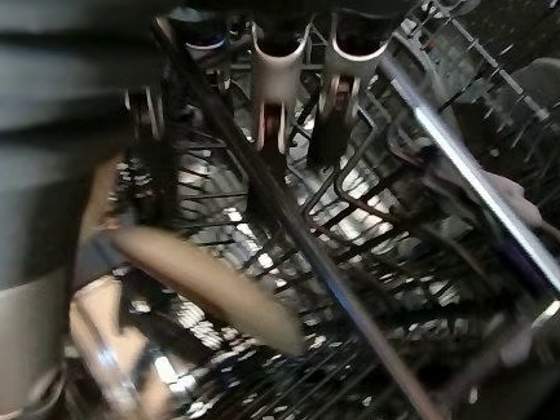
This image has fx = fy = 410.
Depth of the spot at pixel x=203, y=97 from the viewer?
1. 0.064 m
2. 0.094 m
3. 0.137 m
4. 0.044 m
3
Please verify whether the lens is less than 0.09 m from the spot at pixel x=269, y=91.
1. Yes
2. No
2
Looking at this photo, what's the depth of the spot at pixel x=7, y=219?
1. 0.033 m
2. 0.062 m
2
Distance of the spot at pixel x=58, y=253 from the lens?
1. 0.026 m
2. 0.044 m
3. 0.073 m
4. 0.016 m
3
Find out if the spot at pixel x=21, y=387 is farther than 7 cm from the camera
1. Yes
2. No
1
